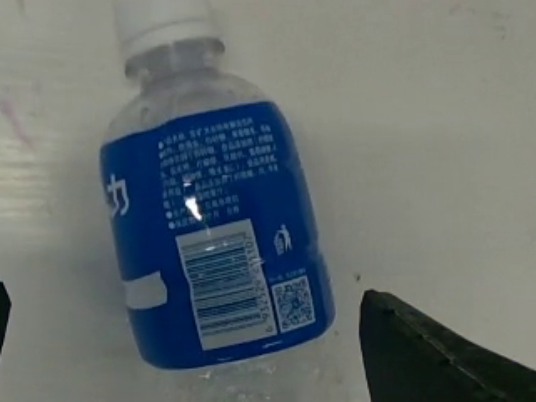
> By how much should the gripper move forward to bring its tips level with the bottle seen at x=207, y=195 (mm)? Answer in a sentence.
In the pointing direction, the distance still to close between the jaws and the bottle is 37mm.
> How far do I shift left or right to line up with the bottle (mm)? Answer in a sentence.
Seen from the wrist camera, the bottle is offset from the fingertips by 6mm right.
